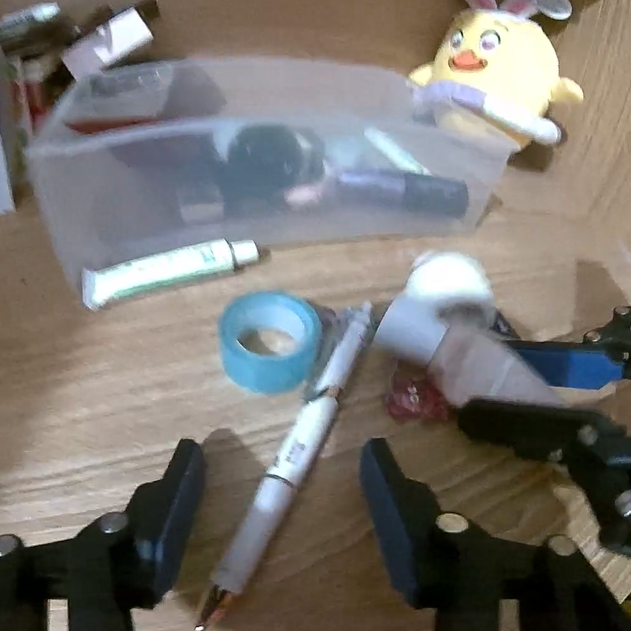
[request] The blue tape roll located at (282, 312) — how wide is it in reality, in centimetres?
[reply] 3.7 centimetres
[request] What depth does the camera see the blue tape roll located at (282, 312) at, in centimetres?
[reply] 15.5 centimetres
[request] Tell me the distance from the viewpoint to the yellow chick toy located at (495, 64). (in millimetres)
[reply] 255 millimetres
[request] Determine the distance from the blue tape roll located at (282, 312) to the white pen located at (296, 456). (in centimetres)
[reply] 6.0 centimetres
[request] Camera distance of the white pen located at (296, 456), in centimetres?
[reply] 12.2 centimetres
